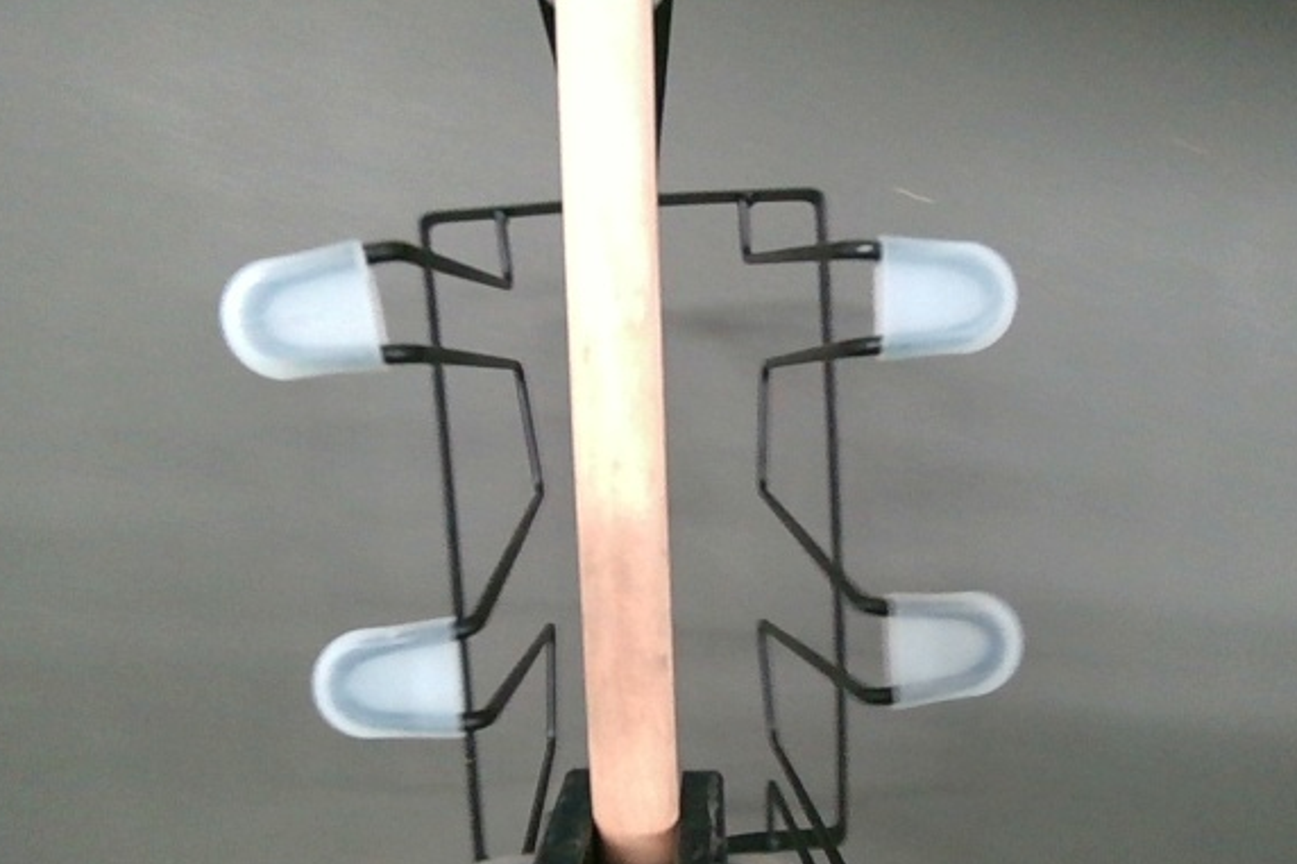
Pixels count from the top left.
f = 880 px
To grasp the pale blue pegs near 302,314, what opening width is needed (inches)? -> 1.0 in
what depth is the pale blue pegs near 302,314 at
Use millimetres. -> 144 mm
